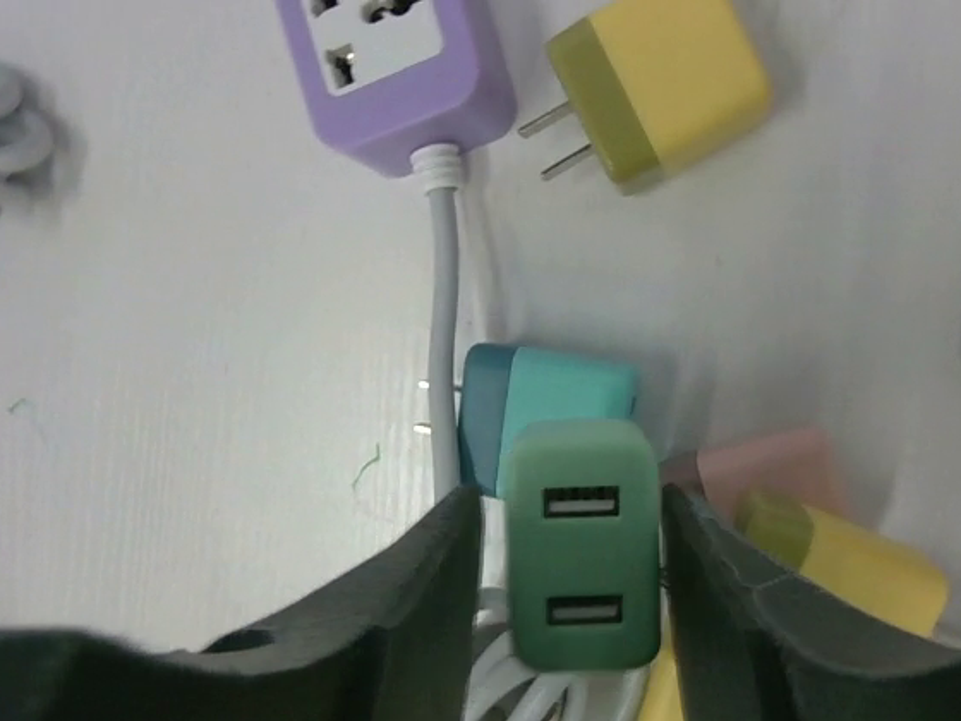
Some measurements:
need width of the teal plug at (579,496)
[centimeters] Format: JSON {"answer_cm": 2.5}
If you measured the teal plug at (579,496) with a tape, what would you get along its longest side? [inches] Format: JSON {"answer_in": 1.7}
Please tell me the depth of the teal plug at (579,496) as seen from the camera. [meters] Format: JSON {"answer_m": 0.125}
